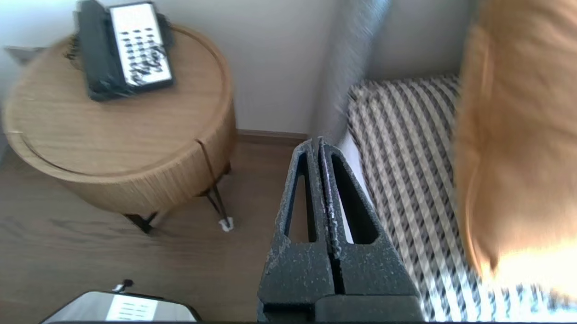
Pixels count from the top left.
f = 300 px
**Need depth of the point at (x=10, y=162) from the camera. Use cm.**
111.5 centimeters.

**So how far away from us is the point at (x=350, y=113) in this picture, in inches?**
20.7 inches.

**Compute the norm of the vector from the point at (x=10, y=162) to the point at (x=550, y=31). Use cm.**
155.3 centimeters.

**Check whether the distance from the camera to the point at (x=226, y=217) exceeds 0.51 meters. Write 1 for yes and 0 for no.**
1

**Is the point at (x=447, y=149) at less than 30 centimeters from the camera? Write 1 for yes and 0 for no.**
0

